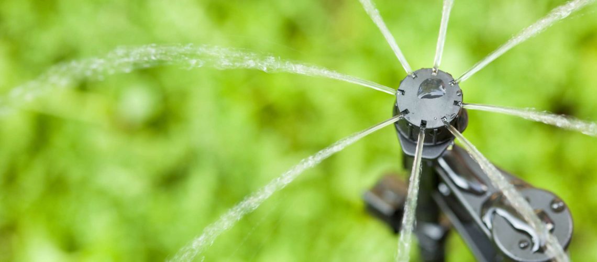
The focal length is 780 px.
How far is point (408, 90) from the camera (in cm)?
26.6
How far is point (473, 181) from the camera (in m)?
0.30
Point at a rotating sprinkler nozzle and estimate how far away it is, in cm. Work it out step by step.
Location: (429, 111)
Edge pixels: (423, 157), (432, 69)
Apparent span = sqrt((432 - 423)^2 + (157 - 69)^2) = 88 px
Actual span: about 3.0 cm
Depth = focal length * actual span / apparent span = 780 * 3.0 / 88 = 26.6 cm
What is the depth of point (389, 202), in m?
0.36
